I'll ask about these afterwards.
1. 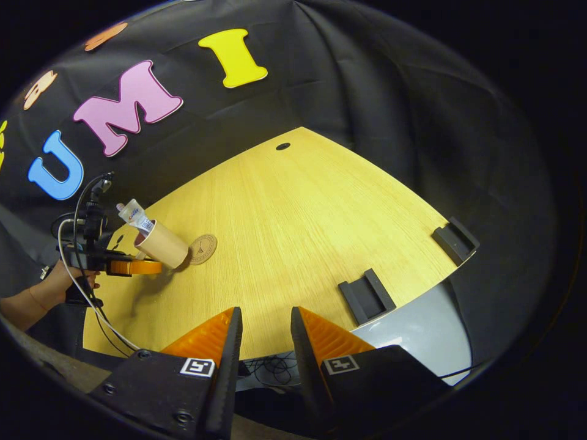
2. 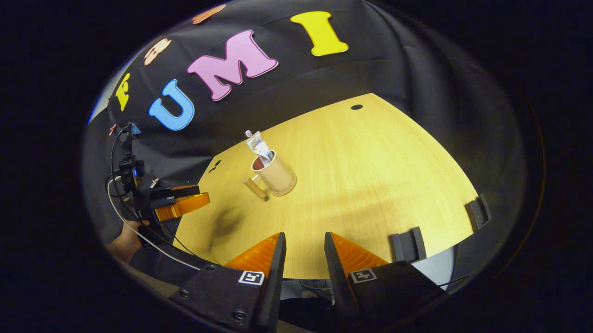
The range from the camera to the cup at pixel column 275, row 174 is 346 millimeters.
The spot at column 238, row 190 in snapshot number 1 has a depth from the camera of 515 millimeters.
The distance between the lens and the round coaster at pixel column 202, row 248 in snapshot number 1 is 399 millimeters.
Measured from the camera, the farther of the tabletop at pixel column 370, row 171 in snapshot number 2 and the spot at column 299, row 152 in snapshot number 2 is the spot at column 299, row 152 in snapshot number 2.
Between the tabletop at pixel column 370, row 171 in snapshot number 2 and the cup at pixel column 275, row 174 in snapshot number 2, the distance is 218 millimeters.
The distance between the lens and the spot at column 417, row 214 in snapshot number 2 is 175 millimeters.
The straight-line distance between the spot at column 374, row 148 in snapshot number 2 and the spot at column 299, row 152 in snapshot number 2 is 243 millimeters.
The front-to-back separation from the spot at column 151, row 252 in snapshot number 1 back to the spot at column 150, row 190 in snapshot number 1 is 356 millimeters.
